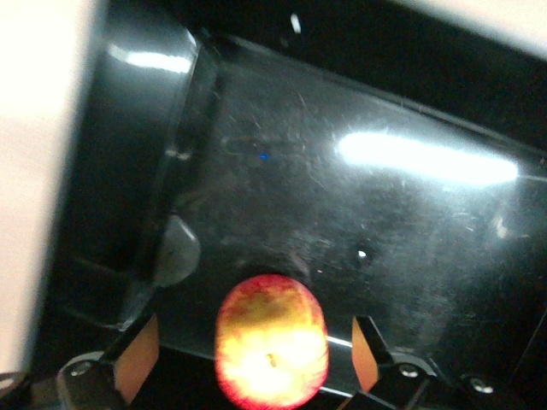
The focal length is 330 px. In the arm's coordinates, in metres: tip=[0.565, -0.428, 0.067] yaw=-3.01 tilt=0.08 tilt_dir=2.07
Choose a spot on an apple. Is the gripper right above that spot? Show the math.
Apple: at (270, 337)
Going straight down, the gripper lands at: (256, 318)
Offset right in the picture ≈ 0.007 m
Offset up in the picture ≈ -0.008 m
Picture right, in the arm's axes = (cos(yaw), sin(yaw)) = (cos(-3.01), sin(-3.01)) = (-0.991, -0.131)
Picture up, in the arm's axes = (-sin(yaw), cos(yaw)) = (0.131, -0.991)
Move = offset right * picture right + offset up * picture up = 0.007 * (-0.991, -0.131) + (-0.008) * (0.131, -0.991) = (-0.008, 0.007) m
New position = tip + move = (0.565, -0.428) + (-0.008, 0.007) = (0.557, -0.421) m
Length of the move = sqrt((-0.008)^2 + 0.007^2) = 0.011 m
Lined up (within 0.02 m)? 0.011 < 0.02, so yes
